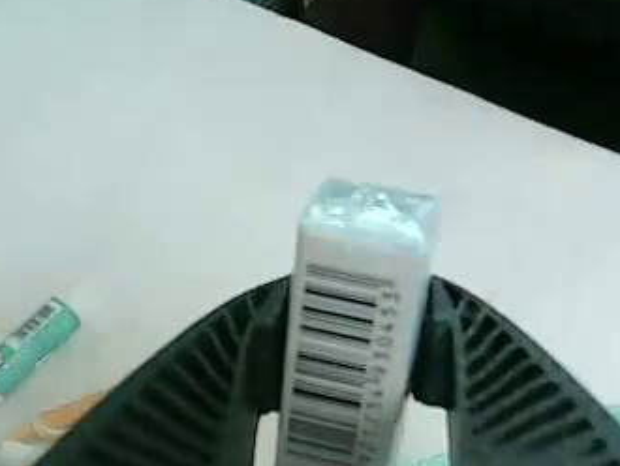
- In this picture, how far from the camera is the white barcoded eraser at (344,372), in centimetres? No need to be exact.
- 13cm.
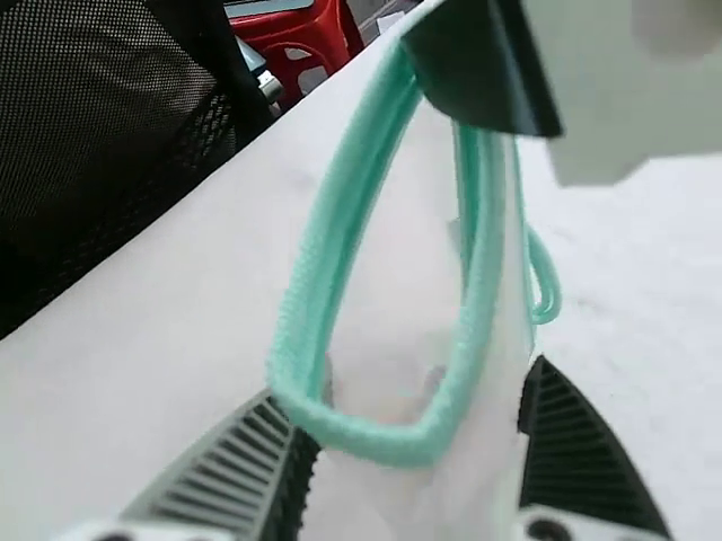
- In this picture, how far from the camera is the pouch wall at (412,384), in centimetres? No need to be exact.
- 30cm.
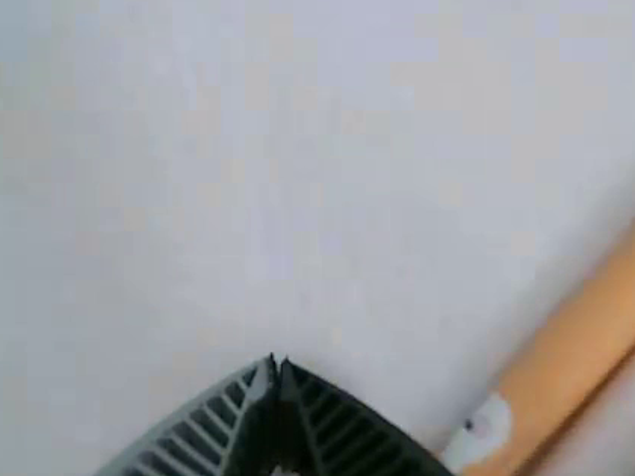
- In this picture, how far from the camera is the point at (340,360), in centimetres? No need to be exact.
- 14cm.
